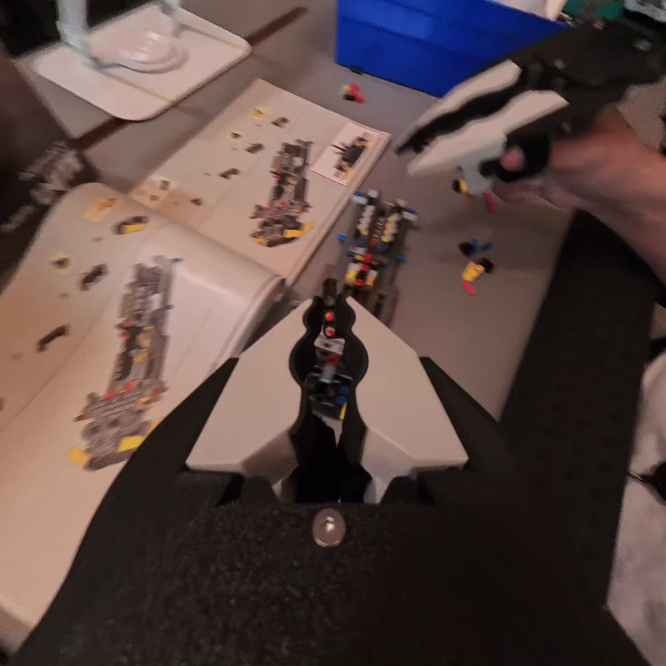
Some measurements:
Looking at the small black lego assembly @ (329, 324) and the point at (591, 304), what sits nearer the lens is the small black lego assembly @ (329, 324).
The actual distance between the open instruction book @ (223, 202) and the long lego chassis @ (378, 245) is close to 16.8 cm.
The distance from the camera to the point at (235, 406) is 7.8 cm.
